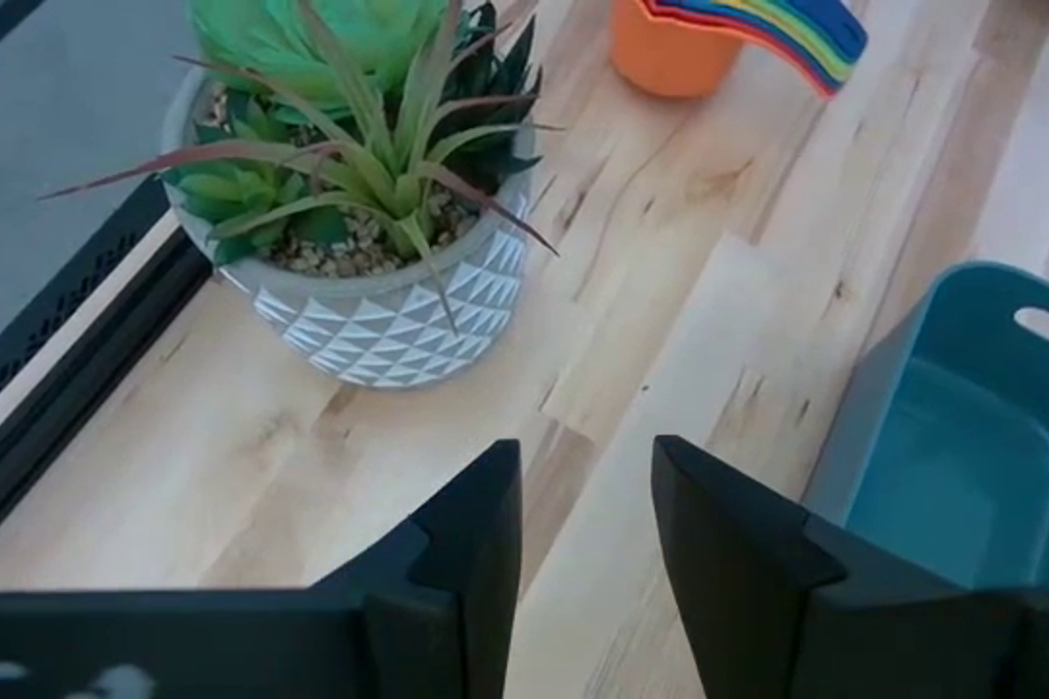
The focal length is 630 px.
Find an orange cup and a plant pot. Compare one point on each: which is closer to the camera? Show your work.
Orange cup: at (675, 59), depth: about 37.7 cm
Plant pot: at (364, 323), depth: about 22.8 cm
Depths: 22.8 < 37.7
Answer: plant pot
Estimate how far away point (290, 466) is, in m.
0.31
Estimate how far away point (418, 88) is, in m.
0.18
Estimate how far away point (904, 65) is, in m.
0.43
